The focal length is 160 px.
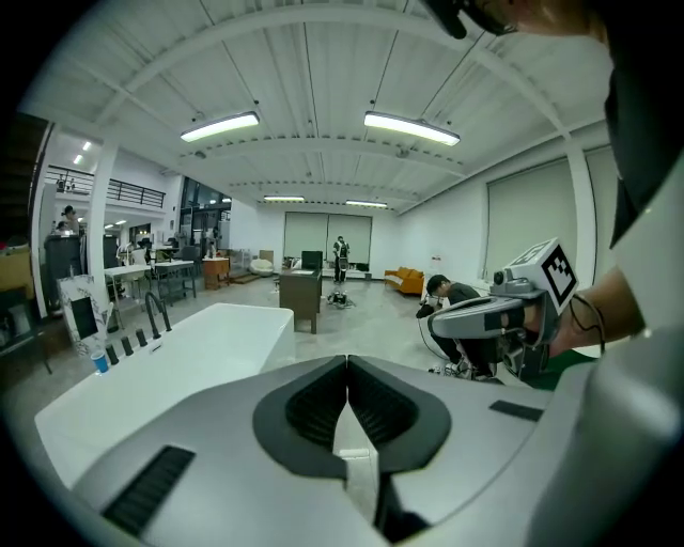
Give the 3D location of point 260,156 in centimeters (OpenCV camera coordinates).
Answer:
(-170.8, -240.6, 262.5)

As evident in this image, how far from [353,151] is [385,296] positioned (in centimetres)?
341.7

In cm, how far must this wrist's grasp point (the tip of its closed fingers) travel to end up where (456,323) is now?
12.9

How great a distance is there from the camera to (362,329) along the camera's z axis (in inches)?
90.57

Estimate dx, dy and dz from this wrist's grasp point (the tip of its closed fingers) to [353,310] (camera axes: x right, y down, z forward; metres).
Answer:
(0.155, 0.626, 2.952)

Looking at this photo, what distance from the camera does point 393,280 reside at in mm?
4963

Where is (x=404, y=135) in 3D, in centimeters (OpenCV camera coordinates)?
(91.0, -213.9, 192.8)

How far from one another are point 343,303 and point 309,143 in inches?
118.01

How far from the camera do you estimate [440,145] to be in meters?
1.992

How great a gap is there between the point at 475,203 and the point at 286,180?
4.464 m

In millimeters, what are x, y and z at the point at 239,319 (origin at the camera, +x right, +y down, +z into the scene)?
(-758, 325, 1032)

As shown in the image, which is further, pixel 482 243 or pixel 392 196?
pixel 392 196

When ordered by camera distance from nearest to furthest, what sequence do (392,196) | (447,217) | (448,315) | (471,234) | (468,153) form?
(448,315) < (468,153) < (471,234) < (447,217) < (392,196)

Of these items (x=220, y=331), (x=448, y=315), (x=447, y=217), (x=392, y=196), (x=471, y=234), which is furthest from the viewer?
(x=392, y=196)

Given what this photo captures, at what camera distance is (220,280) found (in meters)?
3.958

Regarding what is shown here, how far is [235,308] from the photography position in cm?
122.2

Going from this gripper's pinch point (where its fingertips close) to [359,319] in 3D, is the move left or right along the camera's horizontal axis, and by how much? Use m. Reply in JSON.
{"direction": "right", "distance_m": 0.241}

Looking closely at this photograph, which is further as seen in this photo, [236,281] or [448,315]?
[236,281]

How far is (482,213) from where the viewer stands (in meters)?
2.294

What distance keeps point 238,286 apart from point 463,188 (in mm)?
6004

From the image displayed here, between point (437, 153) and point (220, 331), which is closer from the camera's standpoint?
point (220, 331)

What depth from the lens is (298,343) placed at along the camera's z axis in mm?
1793

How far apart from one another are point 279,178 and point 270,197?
69.3cm

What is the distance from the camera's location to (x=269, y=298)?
3.359 m

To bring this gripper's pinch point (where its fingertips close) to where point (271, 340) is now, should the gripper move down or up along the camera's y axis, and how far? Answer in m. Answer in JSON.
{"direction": "down", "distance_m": 0.318}

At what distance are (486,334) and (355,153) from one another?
3.024m

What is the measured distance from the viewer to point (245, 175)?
3.411 metres
